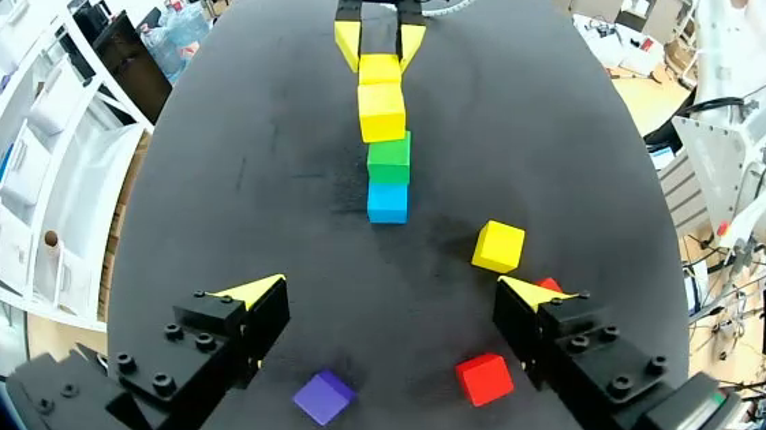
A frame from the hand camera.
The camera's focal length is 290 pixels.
Q1. Not the length, the width: how wide is the green cube @ (387, 156) in cm?
A1. 3.0

Q2. Not the length, the width: how wide is the blue cube @ (387, 199) in cm?
A2. 3.0

Q3. Is the blue cube @ (387, 199) farther from the camera than the purple cube @ (324, 397), or is it the other way around?
A3. blue cube

Q4. How far away does the green cube @ (387, 156) sit from the point where this was shot in cm?
A4. 20.3

